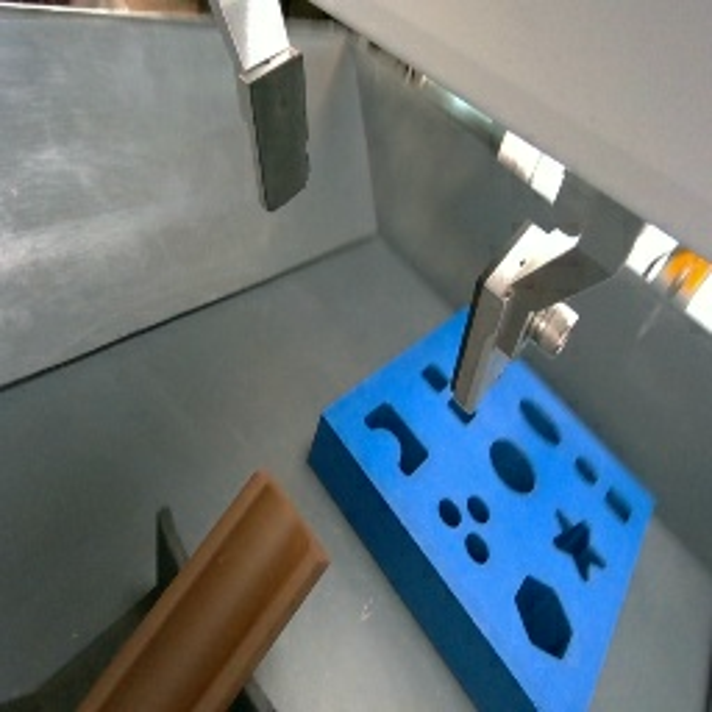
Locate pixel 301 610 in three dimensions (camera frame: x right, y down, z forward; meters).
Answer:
(-0.032, 0.134, 0.304)

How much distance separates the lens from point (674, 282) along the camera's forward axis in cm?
47.3

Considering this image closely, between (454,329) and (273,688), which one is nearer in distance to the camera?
(273,688)

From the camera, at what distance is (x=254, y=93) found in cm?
13.2

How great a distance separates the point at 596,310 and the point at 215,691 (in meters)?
0.459

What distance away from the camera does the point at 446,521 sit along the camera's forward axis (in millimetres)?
340

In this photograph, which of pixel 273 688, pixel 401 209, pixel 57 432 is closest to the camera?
pixel 273 688

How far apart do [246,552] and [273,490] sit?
26 millimetres

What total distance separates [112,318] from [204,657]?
0.251 m

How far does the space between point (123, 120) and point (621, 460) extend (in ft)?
1.860

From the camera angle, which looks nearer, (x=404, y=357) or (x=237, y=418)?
(x=237, y=418)

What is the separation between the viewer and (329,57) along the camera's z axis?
0.565 meters

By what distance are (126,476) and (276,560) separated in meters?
0.163

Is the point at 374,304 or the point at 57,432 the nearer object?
the point at 57,432

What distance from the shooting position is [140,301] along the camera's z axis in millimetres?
389

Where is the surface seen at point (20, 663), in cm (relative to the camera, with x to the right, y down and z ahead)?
(-18.3, 12.9, 24.1)

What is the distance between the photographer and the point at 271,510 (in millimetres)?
219

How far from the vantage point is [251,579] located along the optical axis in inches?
8.40

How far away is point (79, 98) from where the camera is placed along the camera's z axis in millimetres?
364

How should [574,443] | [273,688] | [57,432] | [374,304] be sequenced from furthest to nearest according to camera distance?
[374,304] → [574,443] → [57,432] → [273,688]

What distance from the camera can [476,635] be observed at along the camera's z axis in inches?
11.16

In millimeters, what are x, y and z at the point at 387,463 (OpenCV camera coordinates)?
(31, 62, 333)

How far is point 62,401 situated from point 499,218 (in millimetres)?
468
